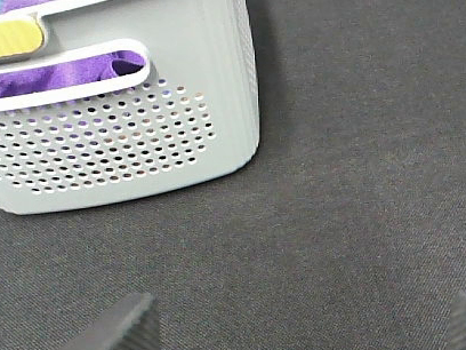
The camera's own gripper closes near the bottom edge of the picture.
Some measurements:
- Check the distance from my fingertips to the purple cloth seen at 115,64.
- Distance from the fingertips to the purple cloth seen at 115,64: 311 millimetres.
